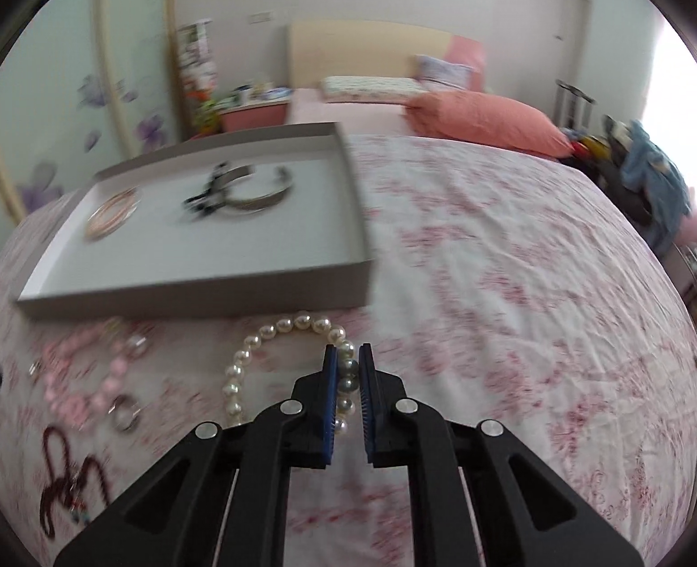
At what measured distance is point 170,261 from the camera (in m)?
0.168

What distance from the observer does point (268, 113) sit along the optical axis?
1.502 m

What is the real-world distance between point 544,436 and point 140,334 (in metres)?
0.235

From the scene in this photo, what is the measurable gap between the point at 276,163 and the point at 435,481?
0.905 ft

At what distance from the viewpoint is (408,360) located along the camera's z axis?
0.131 metres

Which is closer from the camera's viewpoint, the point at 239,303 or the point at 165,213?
the point at 239,303

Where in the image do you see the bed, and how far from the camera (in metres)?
(505, 271), 0.170 metres

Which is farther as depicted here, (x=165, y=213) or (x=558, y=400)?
(x=165, y=213)

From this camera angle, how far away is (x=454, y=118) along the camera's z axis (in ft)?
2.746

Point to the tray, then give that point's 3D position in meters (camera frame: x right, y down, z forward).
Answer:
(192, 293), at (-0.076, 0.005, 0.120)

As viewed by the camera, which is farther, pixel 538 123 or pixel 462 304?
pixel 538 123

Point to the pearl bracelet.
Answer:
(277, 346)

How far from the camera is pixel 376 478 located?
0.309 feet

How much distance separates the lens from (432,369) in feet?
0.417

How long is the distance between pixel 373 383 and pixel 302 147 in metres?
0.250

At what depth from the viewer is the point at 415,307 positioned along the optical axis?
0.494 ft

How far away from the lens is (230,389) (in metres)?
0.115

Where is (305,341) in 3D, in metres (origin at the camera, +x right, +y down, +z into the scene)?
(-0.022, 0.029, 0.136)

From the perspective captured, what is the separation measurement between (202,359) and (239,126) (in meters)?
1.897

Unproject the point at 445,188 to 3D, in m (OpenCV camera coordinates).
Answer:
(0.090, -0.088, 0.235)
